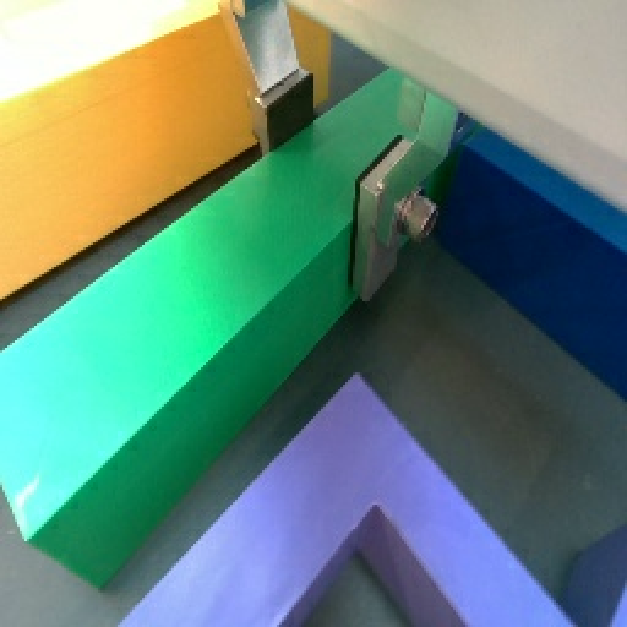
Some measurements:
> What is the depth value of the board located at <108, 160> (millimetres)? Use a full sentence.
The camera is separated from the board located at <108, 160> by 147 mm.
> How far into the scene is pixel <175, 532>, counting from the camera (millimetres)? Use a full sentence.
The z-distance from the camera to pixel <175, 532> is 108 mm.
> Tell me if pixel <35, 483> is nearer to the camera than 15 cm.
Yes.
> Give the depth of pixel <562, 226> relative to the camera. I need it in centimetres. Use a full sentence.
Seen from the camera, pixel <562, 226> lies at a depth of 12.6 cm.
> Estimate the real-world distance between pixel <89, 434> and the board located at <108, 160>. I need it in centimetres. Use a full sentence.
Pixel <89, 434> and the board located at <108, 160> sit about 9.0 cm from each other.
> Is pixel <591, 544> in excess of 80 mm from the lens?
Yes.
